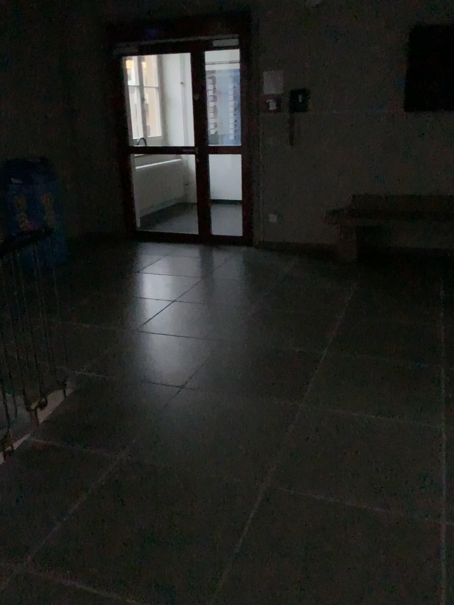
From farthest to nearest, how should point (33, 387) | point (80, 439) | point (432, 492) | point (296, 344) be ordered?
1. point (296, 344)
2. point (33, 387)
3. point (80, 439)
4. point (432, 492)

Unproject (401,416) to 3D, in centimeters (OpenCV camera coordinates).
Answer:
(87, 56, 271)

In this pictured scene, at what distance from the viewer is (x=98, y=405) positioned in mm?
2923

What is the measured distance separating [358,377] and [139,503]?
149 cm

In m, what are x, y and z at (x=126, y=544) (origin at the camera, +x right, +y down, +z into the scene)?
(-0.36, 0.87, 1.96)

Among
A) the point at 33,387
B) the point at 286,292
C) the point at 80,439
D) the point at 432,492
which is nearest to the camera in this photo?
the point at 432,492

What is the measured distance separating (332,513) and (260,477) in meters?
0.35

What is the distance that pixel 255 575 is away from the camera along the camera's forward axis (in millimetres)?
1810

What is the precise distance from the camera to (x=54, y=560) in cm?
190

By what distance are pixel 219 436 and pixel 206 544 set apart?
27.2 inches

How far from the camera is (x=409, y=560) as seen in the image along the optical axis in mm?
1855

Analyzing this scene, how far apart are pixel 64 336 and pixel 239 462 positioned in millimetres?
1912

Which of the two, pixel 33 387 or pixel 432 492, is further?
pixel 33 387

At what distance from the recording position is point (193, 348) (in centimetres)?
357

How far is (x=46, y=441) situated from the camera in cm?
261

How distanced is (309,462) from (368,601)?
0.73m

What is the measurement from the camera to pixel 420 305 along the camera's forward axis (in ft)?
13.6

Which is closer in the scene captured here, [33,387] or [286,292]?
[33,387]

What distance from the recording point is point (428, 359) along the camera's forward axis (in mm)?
3283

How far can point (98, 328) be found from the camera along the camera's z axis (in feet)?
13.0

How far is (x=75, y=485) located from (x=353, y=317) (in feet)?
7.80

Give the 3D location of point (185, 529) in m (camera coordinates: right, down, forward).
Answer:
(-0.15, 0.84, 2.02)
